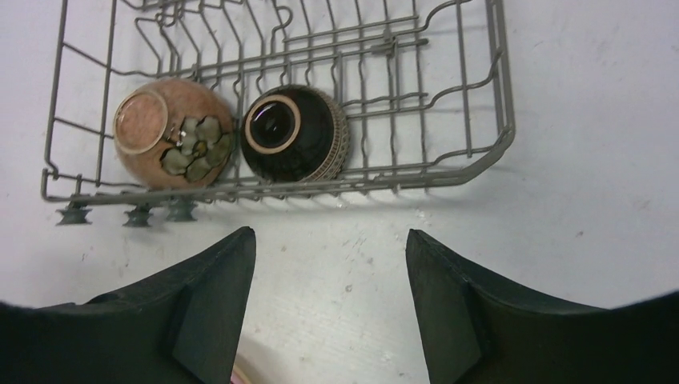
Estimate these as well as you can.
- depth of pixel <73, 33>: 49.3 centimeters
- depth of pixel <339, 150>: 32.6 centimeters
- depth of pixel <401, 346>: 31.7 centimeters
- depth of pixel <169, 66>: 43.4 centimeters
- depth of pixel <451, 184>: 31.5 centimeters
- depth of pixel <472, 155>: 32.6 centimeters
